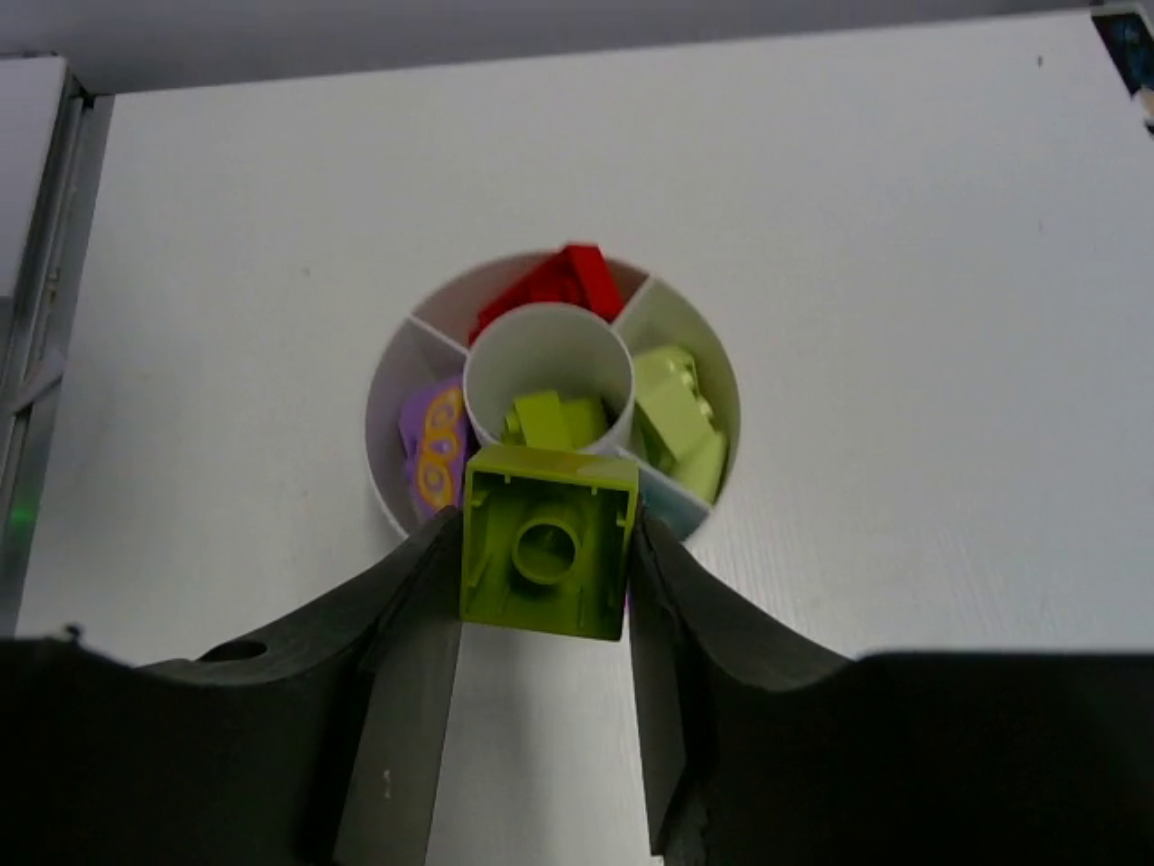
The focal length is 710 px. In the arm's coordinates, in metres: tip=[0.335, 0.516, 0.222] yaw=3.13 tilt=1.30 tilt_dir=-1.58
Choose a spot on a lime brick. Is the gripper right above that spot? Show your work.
Lime brick: pixel (547, 542)
Going straight down, the gripper lands at: (547, 522)
Gap right in the picture ≈ 0.000 m
Gap up in the picture ≈ -0.008 m
Picture right, in the arm's axes = (cos(yaw), sin(yaw)) = (cos(3.13), sin(3.13)) = (-1.000, 0.012)
Picture up, in the arm's axes = (-sin(yaw), cos(yaw)) = (-0.012, -1.000)
Move = gap right × picture right + gap up × picture up = 0.000 × (-1.000, 0.012) + (-0.008) × (-0.012, -1.000) = (0.000, 0.008) m
Target = tip + move = (0.335, 0.516) + (0.000, 0.008) = (0.335, 0.524) m
Distance to move = √(0.000² + 0.008²) = 0.008 m
Lined up (within 0.02 m)? 0.008 < 0.02, so yes
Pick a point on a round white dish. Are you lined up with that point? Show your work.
Round white dish: pixel (392, 388)
Going straight down, the gripper lands at: (547, 522)
Gap right in the picture ≈ -0.071 m
Gap up in the picture ≈ 0.092 m
Picture right, in the arm's axes = (cos(yaw), sin(yaw)) = (cos(3.13), sin(3.13)) = (-1.000, 0.012)
Picture up, in the arm's axes = (-sin(yaw), cos(yaw)) = (-0.012, -1.000)
Move = gap right × picture right + gap up × picture up = -0.071 × (-1.000, 0.012) + 0.092 × (-0.012, -1.000) = (0.070, -0.093) m
Target = tip + move = (0.335, 0.516) + (0.070, -0.093) = (0.405, 0.423) m
Distance to move = √(0.070² + (-0.093)²) = 0.116 m
Lined up (within 0.02 m)? 0.116 ≥ 0.02, so no
